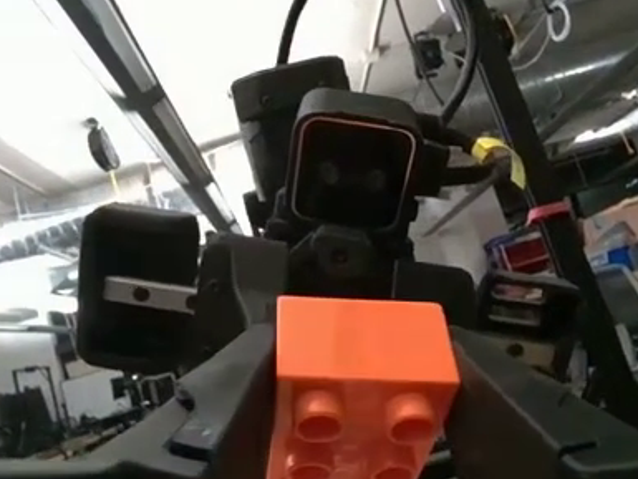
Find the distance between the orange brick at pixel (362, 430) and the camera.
around 0.095 meters

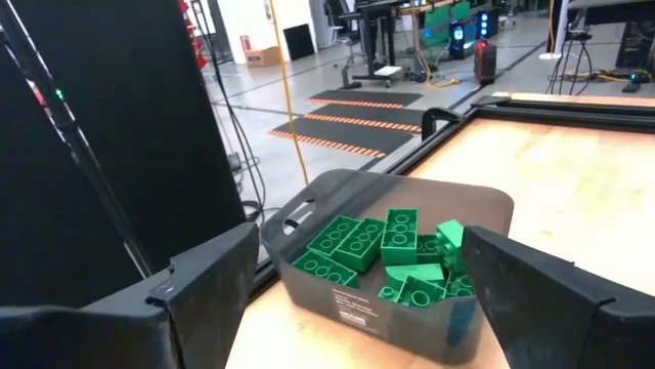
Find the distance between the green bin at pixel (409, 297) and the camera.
around 0.255 meters

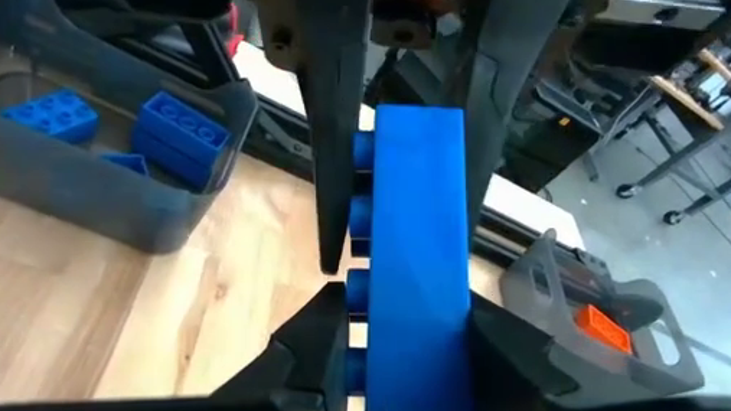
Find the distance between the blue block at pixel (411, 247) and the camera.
around 0.097 meters

